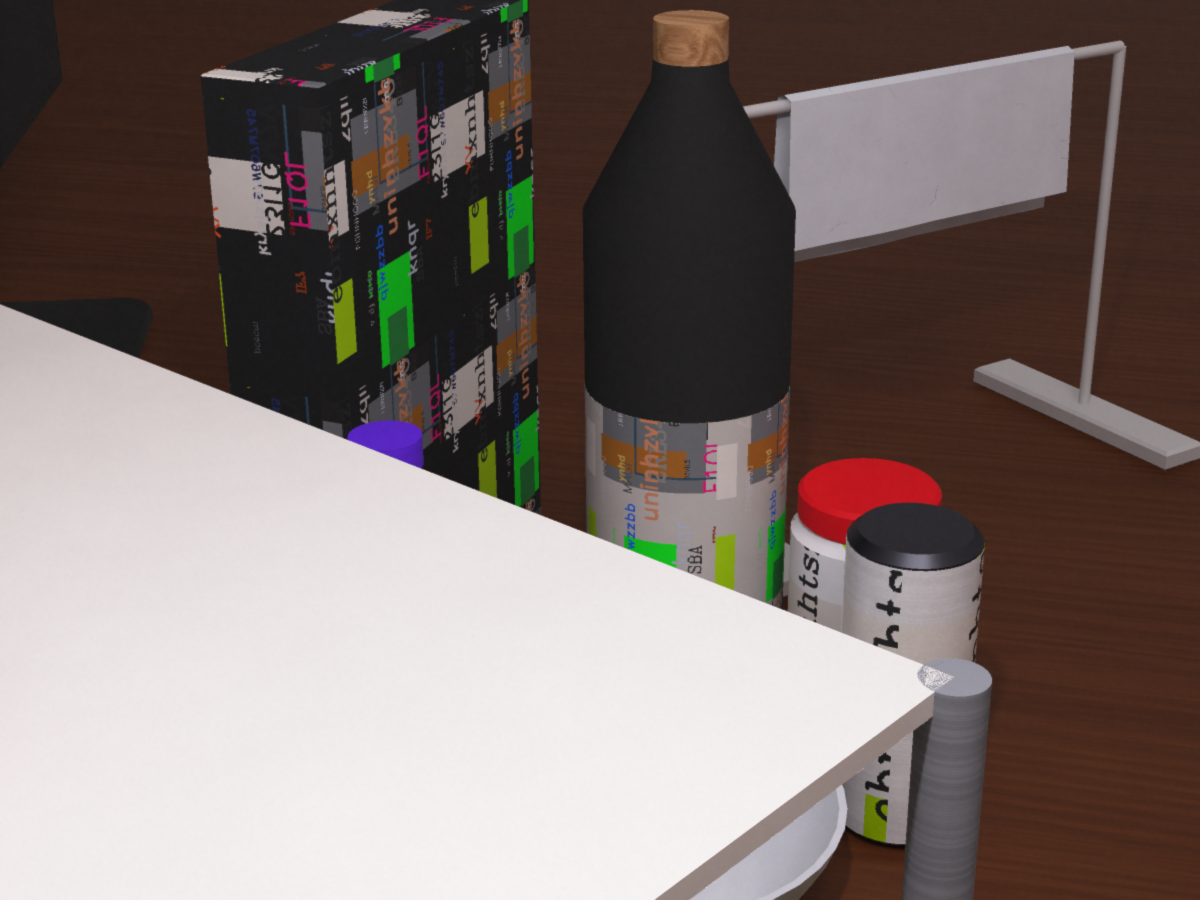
[request] Is the spot at (628, 217) set back farther from the camera than the spot at (810, 298)? True or false?
[reply] false
[request] Give the depth of the bottle at (690, 325) relative to the camera. A rough figure will do.
[reply] 30 inches
[request] Is the box at (387, 232) more distant from the camera than 44 inches? True or false?
[reply] false
[request] Note to self: check how much farther the spot at (461, 413) is from the camera than the spot at (691, 529). A rough figure will do.
[reply] 6 inches
[request] Find which of the spot at (813, 810) and the spot at (475, 416) lies farther from the camera.
[reply] the spot at (475, 416)
